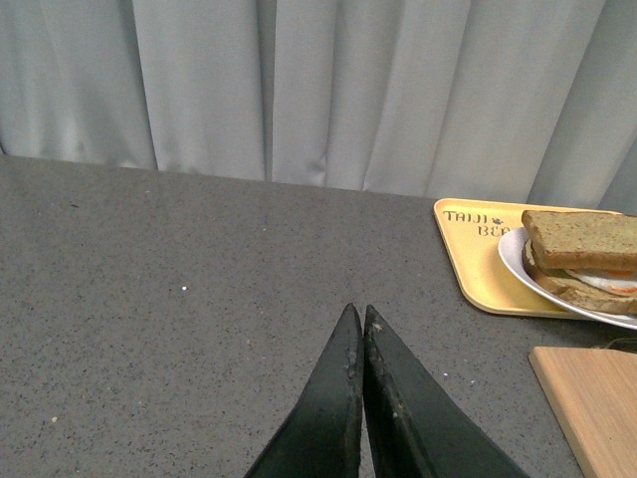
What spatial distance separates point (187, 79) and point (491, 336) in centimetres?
49.8

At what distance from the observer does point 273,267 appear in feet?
1.53

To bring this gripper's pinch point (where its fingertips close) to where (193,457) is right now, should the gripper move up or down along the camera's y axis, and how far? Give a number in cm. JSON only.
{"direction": "down", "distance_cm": 13.6}

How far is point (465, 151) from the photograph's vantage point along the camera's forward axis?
22.64 inches

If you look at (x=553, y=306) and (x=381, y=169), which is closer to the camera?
(x=553, y=306)

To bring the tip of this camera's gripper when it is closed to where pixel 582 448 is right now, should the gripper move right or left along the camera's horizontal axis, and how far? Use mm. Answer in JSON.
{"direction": "right", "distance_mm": 192}

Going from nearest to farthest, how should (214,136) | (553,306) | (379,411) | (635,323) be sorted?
(379,411) < (635,323) < (553,306) < (214,136)

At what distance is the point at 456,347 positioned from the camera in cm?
38.9

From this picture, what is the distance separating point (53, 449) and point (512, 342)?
40.7cm

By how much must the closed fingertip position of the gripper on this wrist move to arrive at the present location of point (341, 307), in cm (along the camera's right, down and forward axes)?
(1.5, 4.8, 32.0)

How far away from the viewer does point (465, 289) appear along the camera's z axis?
0.44 m

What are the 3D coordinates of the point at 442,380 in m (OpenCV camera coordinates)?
(0.112, 0.123, 0.357)

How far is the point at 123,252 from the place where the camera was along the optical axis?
1.544ft

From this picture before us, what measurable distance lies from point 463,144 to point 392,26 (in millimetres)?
190

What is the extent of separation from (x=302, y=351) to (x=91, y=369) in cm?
18.3

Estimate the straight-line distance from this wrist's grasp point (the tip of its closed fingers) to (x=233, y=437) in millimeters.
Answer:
247

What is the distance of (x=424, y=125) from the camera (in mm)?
550

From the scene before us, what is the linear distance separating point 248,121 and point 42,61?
0.983 ft

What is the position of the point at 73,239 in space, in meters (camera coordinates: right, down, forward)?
(-0.301, -0.006, 0.484)

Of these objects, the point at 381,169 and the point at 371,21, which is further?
the point at 381,169

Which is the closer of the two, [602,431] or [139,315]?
[602,431]

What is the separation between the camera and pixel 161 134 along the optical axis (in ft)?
1.97

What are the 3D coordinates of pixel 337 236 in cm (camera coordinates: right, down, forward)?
(2.6, -1.1, 53.0)

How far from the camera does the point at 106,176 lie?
0.62 meters

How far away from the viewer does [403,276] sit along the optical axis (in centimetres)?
47.2

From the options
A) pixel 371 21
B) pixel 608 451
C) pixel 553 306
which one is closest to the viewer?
pixel 608 451

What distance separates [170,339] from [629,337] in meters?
0.47
